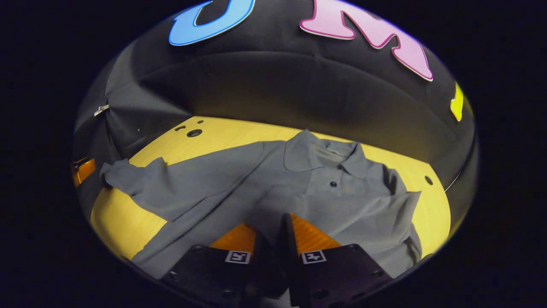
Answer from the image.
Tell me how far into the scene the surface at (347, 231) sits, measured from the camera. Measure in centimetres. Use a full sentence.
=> The surface at (347, 231) is at a depth of 15.1 cm.
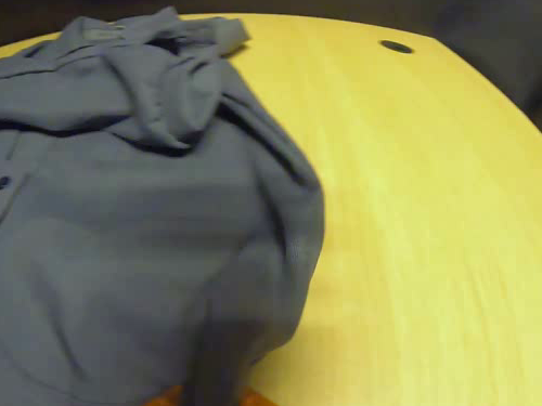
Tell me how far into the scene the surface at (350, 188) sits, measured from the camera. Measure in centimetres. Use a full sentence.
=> The surface at (350, 188) is at a depth of 23.6 cm.
